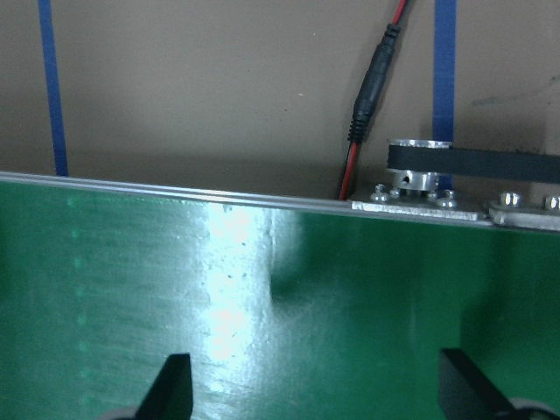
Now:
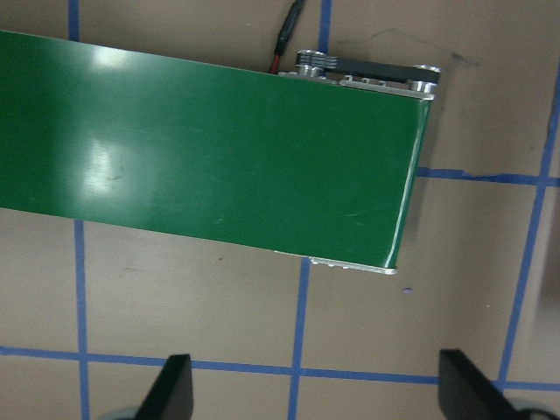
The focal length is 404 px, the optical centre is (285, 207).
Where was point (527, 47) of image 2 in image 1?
out of view
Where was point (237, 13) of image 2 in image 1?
[281, 79]
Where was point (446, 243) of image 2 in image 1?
out of view
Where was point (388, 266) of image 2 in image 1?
out of view
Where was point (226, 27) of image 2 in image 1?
[264, 105]
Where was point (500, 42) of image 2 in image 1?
out of view
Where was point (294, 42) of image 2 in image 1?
[386, 114]
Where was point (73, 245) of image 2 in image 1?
out of view
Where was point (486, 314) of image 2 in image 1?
out of view
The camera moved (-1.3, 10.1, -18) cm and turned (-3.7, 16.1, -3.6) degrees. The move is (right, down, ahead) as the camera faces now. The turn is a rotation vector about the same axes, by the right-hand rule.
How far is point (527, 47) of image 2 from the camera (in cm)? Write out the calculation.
Same point in image 1: out of view, so can't triangulate
Estimated depth ≈ 39.7 cm
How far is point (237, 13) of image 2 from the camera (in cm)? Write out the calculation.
Same point in image 1: (281, 79)
Lens distortion: small
With the camera's turn undone = (281, 79) rotated by (3.7, -16.1, 3.6) degrees = (172, 40)
Disparity in x = 172 - 237 = -65 px
Pixels from centre = 172 - 285 = -113 px
Depth = (focal length * move right - pixels from centre * move ahead) / disparity = (404 * (-1.3) - (-113) * (-18)) / (-65) = (-525.2 - 2034) / (-65) = -2559.2 / (-65) = 39.4 cm
